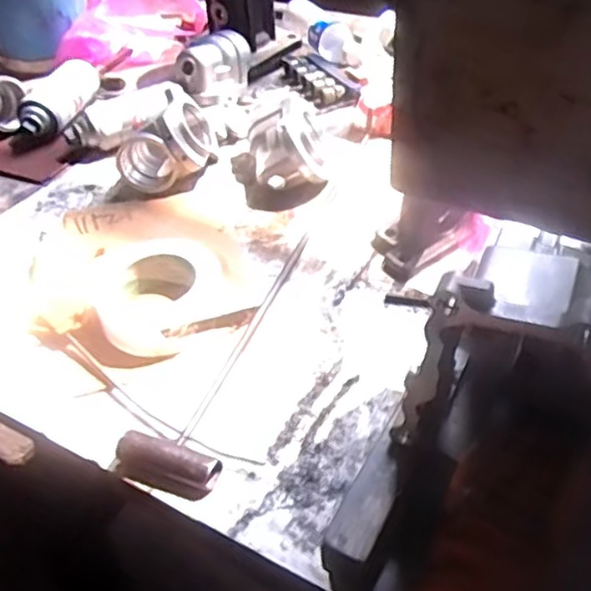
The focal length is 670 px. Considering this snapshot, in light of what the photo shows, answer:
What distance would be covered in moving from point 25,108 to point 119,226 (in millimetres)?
255

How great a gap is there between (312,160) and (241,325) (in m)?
0.255

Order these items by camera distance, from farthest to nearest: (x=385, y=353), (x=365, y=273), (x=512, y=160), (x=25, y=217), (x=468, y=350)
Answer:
(x=25, y=217) > (x=365, y=273) > (x=385, y=353) > (x=468, y=350) > (x=512, y=160)

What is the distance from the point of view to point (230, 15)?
1033 millimetres

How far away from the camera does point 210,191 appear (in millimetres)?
839

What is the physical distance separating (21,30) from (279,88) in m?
0.404

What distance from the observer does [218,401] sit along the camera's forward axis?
0.605 metres

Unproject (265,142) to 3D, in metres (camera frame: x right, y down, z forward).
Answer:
(-0.037, -0.188, 0.814)

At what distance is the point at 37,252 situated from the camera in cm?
75.7

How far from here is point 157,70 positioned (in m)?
1.061

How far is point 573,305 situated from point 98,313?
0.461 m

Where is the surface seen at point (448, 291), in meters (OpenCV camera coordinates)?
(0.088, -0.002, 0.377)

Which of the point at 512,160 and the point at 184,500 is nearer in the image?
the point at 512,160

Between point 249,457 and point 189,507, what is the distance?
60 mm

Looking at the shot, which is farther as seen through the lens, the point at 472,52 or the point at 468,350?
the point at 468,350

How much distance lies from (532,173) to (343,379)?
40.6 cm

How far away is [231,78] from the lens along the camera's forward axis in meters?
0.967

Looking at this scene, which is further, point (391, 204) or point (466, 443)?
point (391, 204)

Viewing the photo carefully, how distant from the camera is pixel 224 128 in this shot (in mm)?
929

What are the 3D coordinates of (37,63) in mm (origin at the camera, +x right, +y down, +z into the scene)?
(-404, -367, 1067)

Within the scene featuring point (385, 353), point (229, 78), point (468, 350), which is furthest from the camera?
point (229, 78)

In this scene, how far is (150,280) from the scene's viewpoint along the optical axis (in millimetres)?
686

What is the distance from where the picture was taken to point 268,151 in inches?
31.88
